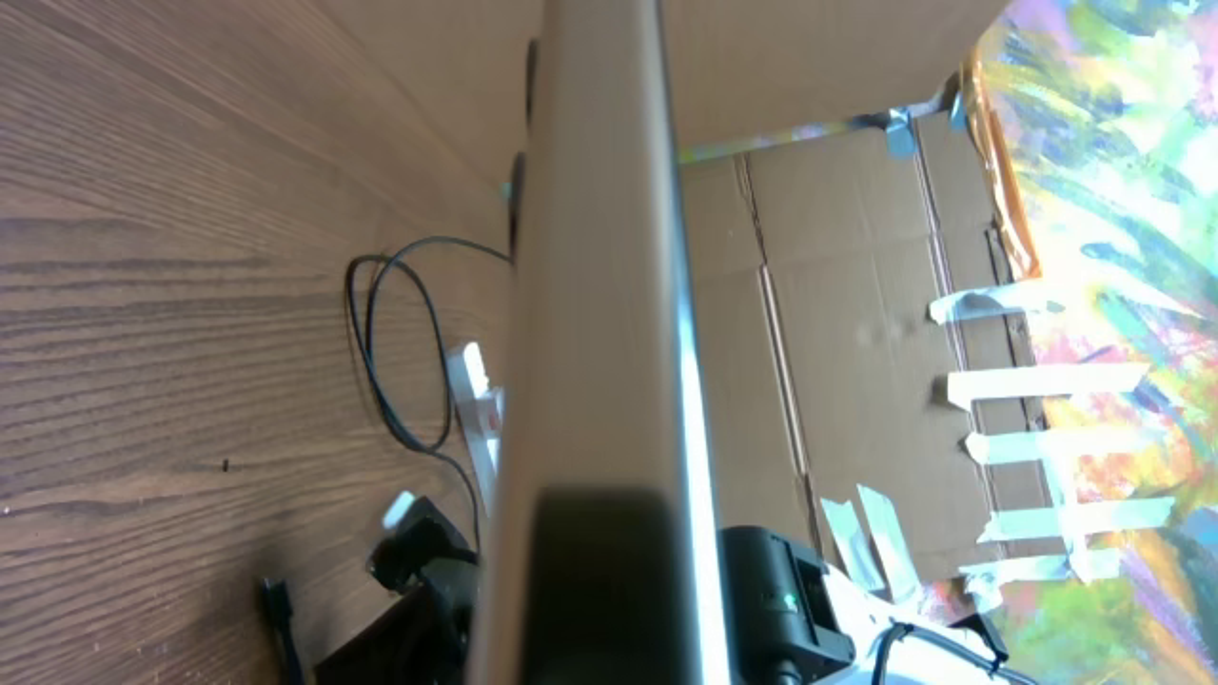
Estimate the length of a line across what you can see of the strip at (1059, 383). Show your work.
Physical size: about 33.3 cm
Edges: (948, 392), (1141, 377)
Size in pixels = sqrt((1141 - 948)^2 + (392 - 377)^2) = 194 px
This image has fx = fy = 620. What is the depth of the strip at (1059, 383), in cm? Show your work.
Distance from the camera = focal length * physical size / size in pixels = 620 * 33.3 / 194 = 106.4 cm
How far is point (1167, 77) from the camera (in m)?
1.072
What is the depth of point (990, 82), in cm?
109.4
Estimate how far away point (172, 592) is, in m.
0.279
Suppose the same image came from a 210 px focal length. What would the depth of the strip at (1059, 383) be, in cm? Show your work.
Distance from the camera = focal length * physical size / size in pixels = 210 * 33.3 / 194 = 36.0 cm
